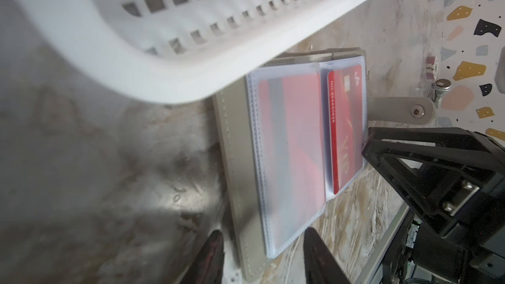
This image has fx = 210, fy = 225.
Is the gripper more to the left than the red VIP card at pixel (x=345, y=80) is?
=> yes
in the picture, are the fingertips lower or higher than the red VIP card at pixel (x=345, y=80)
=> lower
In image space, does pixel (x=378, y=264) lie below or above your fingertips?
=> below
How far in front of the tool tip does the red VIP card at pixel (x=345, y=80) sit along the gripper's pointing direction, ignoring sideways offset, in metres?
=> approx. 0.084 m
